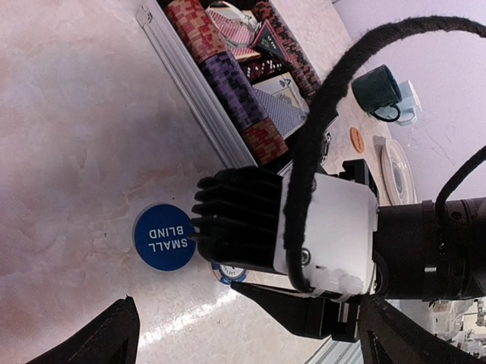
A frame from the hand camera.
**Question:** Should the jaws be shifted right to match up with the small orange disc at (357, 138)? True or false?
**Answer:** True.

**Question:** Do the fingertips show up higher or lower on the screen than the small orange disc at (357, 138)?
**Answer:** Lower.

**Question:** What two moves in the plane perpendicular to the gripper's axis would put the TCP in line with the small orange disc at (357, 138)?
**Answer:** 0.208 m to the right, 0.041 m down.

